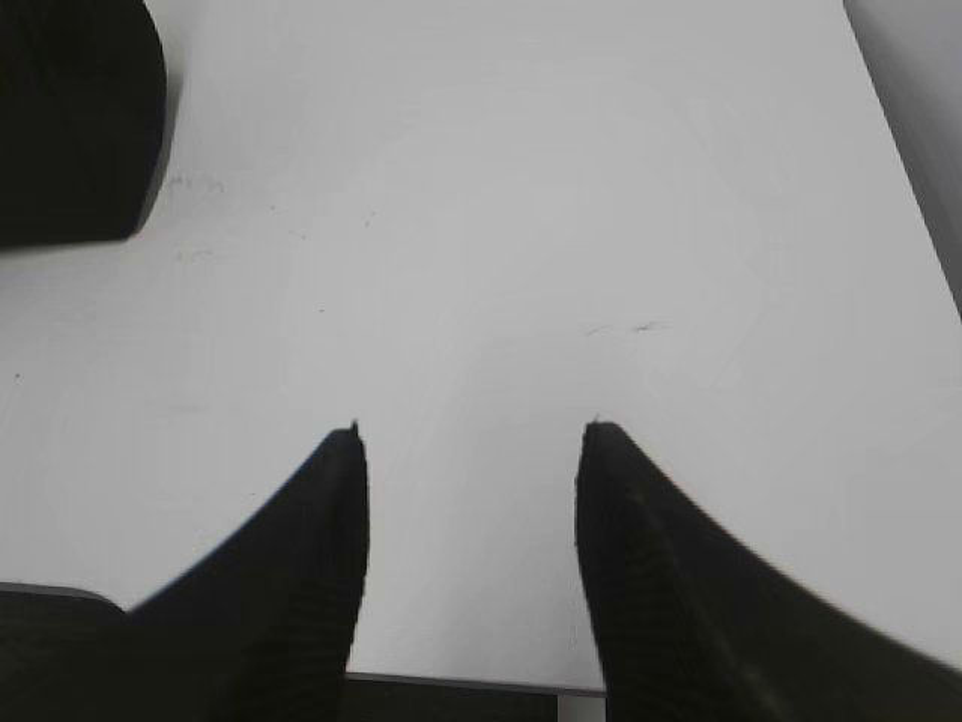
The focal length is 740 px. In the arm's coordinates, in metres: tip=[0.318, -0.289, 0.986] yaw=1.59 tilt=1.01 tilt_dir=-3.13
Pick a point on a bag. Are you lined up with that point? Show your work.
Bag: pixel (75, 122)
Where the gripper would land if lowered straight down: (461, 691)
Gap right in the image ~ -0.188 m
Gap up in the image ~ 0.245 m
Image right, in the arm's axes = (cos(yaw), sin(yaw)) = (cos(1.59), sin(1.59)) = (-0.019, 1.000)
Image up, in the arm's axes = (-sin(yaw), cos(yaw)) = (-1.000, -0.019)
Move = gap right * image right + gap up * image up = -0.188 * (-0.019, 1.000) + 0.245 * (-1.000, -0.019) = (-0.241, -0.193) m
New position = tip + move = (0.318, -0.289) + (-0.241, -0.193) = (0.077, -0.482) m
Distance to move = sqrt((-0.241)**2 + (-0.193)**2) = 0.309 m
Lined up (within 0.02 m)? 0.309 >= 0.02, so no
